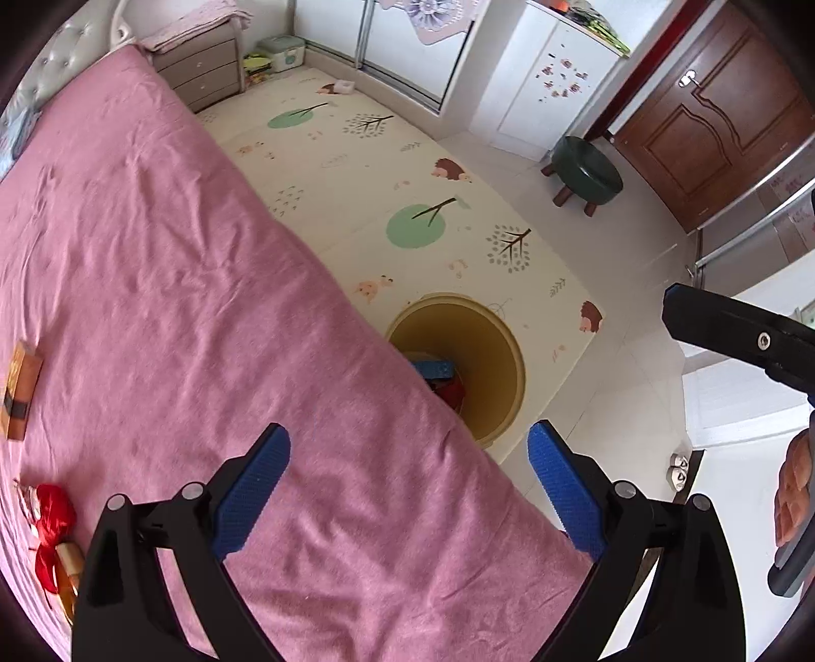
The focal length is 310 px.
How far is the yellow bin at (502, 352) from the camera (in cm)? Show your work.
Physical size ≈ 27.8 cm
Edges: (419, 300), (517, 413)
Size in pixels = √((517 - 419)² + (413 - 300)²) = 150 px
Distance = focal length × physical size / size in pixels = 310 × 27.8 / 150 = 57.5 cm
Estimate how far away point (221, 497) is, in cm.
6.5
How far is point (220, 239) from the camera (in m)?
0.266
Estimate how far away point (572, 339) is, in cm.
95.3
